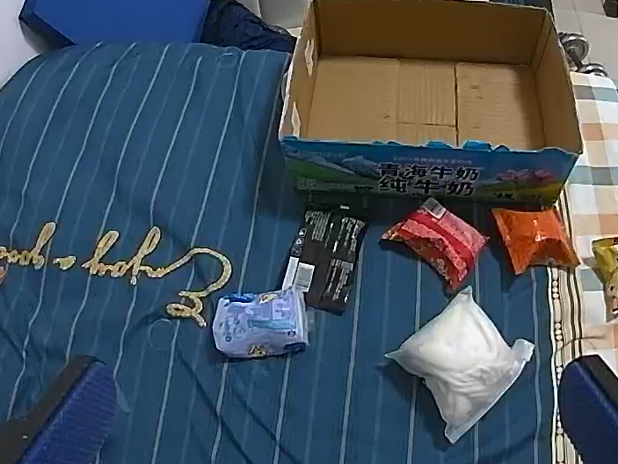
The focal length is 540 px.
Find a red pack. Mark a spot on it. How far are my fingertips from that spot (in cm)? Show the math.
Where the fingertips would meet: at (334, 329), depth ≈ 13.1 cm
Red pack: at (437, 240), depth ≈ 58.1 cm
Ahead = object depth - fingertip depth = 58.1 - 13.1 = 45.0 cm
Right of the fingertips ≈ 11.1 cm
Down from the fingertips ≈ 2.2 cm
Distance = sqrt(ahead^2 + right^2 + down^2) = sqrt(45.0^2 + 11.1^2 + 2.2^2) = 46.4 cm
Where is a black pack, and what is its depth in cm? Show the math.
Pixel: (325, 258)
Edge pixels: (293, 247), (355, 262)
Apparent span = sqrt((355 - 293)^2 + (262 - 247)^2) = 64 px
True span ≈ 7.2 cm
Distance = focal length * true span / apparent span = 540 * 7.2 / 64 = 60.8 cm
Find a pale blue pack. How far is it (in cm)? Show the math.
Pixel: (261, 327)
Edge pixels: (212, 331), (306, 318)
Apparent span = sqrt((306 - 212)^2 + (331 - 318)^2) = 95 px
True span ≈ 9.7 cm
Distance = focal length * true span / apparent span = 540 * 9.7 / 95 = 55.1 cm
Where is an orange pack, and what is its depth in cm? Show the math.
Pixel: (534, 237)
Edge pixels: (534, 211), (537, 265)
Apparent span = sqrt((537 - 534)^2 + (265 - 211)^2) = 54 px
True span ≈ 6.1 cm
Distance = focal length * true span / apparent span = 540 * 6.1 / 54 = 61.0 cm
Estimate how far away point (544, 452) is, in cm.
46.2
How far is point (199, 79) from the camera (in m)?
0.762
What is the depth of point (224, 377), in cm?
52.9
